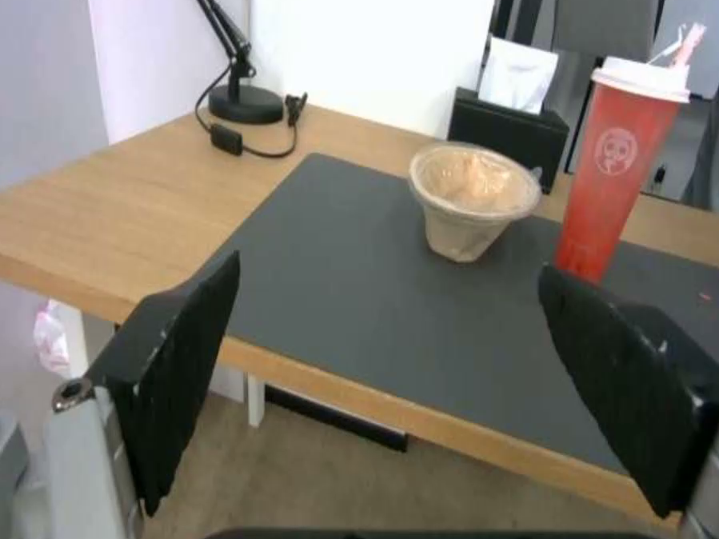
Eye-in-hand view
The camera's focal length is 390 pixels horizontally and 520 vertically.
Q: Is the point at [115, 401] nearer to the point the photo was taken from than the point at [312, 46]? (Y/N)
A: Y
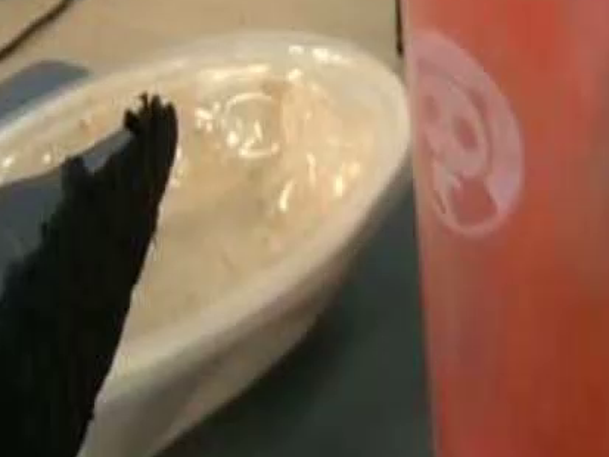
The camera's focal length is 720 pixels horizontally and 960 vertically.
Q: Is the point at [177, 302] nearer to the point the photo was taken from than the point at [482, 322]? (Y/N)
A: N
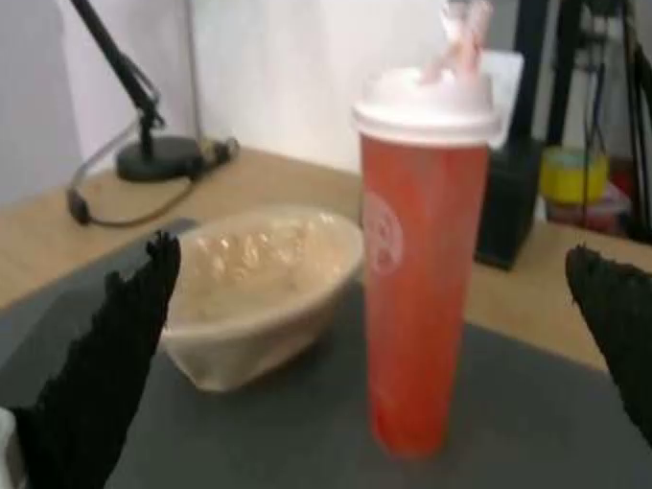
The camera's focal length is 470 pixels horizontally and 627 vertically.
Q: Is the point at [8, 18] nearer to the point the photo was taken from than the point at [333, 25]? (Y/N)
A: N
